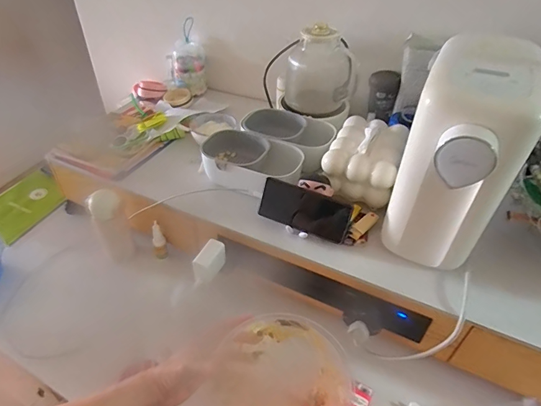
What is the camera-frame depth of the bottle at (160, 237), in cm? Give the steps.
Edges: (155, 220), (162, 259)
Physical span across the view ≈ 8.7 cm
Span in pixels = √((162 - 155)² + (259 - 220)²) = 40 px
Focal length ≈ 380 px
Distance from the camera = focal length · physical span / span in pixels = 380 · 8.7 / 40 = 82.6 cm
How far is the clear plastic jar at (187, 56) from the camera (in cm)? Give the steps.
Edges: (185, 18), (199, 95)
Physical span across the view ≈ 23.0 cm
Span in pixels = √((199 - 185)² + (95 - 18)²) = 78 px
Distance from the camera = focal length · physical span / span in pixels = 380 · 23.0 / 78 = 112.1 cm
